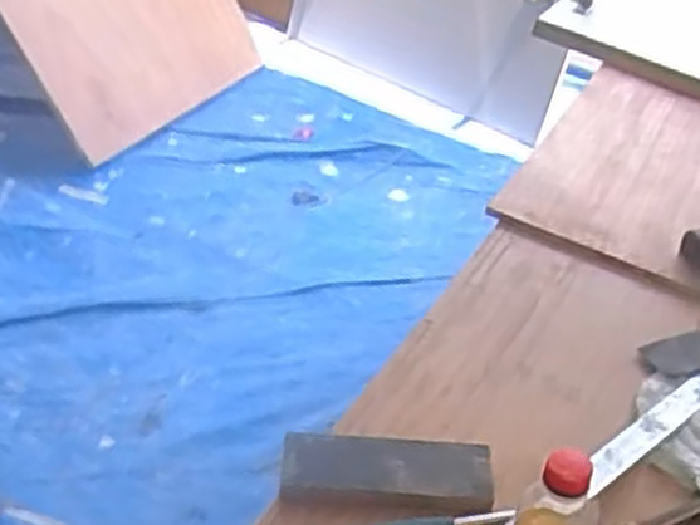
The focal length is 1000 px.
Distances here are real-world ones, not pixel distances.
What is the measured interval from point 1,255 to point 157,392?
0.504 m

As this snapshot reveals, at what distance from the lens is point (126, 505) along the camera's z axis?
4.926ft

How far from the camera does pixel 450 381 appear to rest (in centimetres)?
91.8

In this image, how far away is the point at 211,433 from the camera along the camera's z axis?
166.1 cm

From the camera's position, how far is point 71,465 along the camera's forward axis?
5.223ft

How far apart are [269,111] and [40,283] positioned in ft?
2.586

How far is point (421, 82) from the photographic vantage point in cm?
258.5

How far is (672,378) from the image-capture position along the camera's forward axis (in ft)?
3.038

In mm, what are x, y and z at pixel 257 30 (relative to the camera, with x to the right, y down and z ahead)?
(-245, -604, 2694)

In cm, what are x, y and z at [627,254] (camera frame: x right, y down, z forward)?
(29.2, -0.7, 105.6)

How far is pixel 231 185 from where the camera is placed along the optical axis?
7.180ft

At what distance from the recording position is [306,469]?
81.5 centimetres

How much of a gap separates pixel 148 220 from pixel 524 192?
1130mm

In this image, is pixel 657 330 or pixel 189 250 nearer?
pixel 657 330

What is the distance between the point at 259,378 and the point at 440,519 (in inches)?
37.35

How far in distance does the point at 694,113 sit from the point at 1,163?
59.43 inches

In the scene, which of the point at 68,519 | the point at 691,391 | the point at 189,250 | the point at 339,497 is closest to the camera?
the point at 339,497

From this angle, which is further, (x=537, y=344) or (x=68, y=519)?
(x=68, y=519)

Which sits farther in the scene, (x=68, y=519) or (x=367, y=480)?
(x=68, y=519)

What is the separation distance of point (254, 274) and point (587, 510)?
3.992ft

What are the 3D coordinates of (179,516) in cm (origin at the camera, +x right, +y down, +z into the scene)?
(-26.2, 39.0, 150.2)

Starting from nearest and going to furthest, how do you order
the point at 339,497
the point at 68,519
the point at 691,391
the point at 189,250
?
the point at 339,497 → the point at 691,391 → the point at 68,519 → the point at 189,250

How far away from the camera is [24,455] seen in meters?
1.599
